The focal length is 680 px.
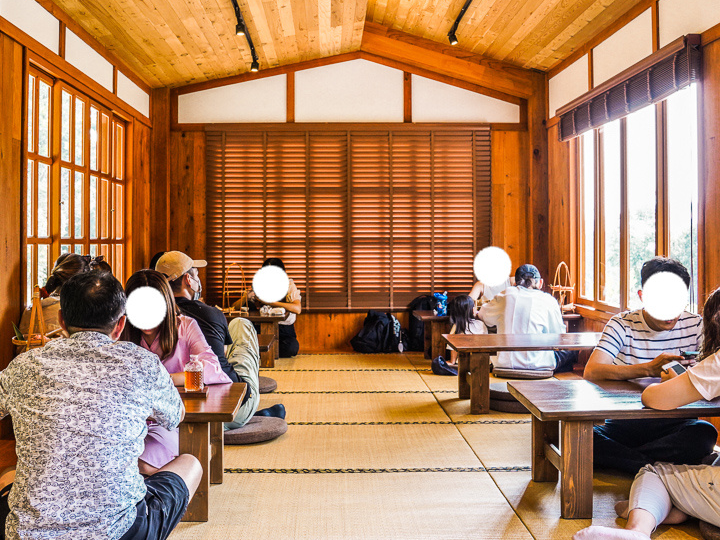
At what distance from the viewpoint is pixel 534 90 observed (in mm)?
7388

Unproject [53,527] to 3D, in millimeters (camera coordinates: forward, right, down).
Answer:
(1816, -820, 686)

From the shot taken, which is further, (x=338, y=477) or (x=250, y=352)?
(x=250, y=352)

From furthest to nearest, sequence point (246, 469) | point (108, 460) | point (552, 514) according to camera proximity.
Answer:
point (246, 469)
point (552, 514)
point (108, 460)

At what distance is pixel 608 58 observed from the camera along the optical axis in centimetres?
576

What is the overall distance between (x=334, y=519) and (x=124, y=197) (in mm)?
4570

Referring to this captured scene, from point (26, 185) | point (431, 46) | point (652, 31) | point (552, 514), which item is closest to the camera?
point (552, 514)

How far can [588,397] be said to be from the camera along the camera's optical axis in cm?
288

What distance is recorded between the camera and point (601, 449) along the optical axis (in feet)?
11.0

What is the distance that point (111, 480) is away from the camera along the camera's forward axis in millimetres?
1857

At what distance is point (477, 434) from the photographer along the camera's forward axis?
160 inches

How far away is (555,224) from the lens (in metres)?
7.28

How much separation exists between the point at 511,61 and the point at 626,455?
5039mm

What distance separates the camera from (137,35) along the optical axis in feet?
18.0

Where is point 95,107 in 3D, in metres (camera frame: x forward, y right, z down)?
(5.52, -2.20, -1.35)

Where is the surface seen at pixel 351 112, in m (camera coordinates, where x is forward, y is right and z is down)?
(7.47, -0.10, -1.75)

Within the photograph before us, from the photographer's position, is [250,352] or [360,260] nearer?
[250,352]

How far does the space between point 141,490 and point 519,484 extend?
6.18ft

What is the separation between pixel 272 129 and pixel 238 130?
1.23 feet

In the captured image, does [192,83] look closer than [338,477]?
No

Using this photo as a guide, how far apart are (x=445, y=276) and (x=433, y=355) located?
1196 millimetres

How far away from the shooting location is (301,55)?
23.5ft

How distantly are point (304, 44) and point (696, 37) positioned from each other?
374 centimetres
